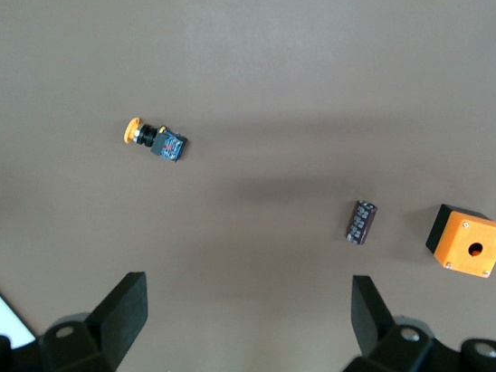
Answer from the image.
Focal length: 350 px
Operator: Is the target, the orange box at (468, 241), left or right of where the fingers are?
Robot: Right.
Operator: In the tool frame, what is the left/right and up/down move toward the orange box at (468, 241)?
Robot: 0.286 m right, 0.098 m down.
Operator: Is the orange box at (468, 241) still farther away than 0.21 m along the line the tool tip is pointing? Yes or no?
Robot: Yes.
